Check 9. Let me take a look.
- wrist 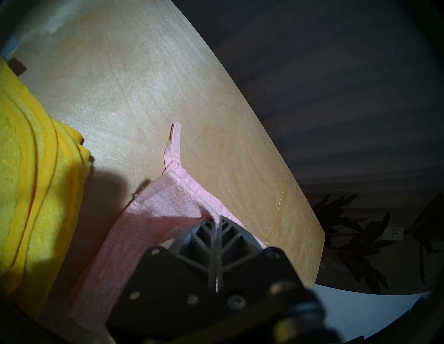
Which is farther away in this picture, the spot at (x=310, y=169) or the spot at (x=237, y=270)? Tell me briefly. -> The spot at (x=310, y=169) is further.
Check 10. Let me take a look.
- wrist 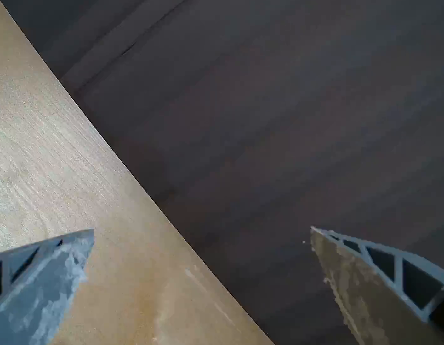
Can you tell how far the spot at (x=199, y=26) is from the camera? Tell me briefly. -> 80.8 cm from the camera.
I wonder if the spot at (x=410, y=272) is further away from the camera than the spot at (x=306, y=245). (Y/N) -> N
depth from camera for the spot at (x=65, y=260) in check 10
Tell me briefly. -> 9.1 cm.
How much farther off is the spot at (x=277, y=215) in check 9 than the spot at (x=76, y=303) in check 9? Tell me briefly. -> About 21.2 cm further away.
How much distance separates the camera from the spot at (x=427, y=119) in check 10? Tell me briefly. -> About 84.7 cm.
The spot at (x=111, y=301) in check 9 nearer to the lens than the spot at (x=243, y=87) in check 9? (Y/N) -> Y
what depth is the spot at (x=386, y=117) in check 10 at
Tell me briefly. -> About 85.7 cm from the camera.
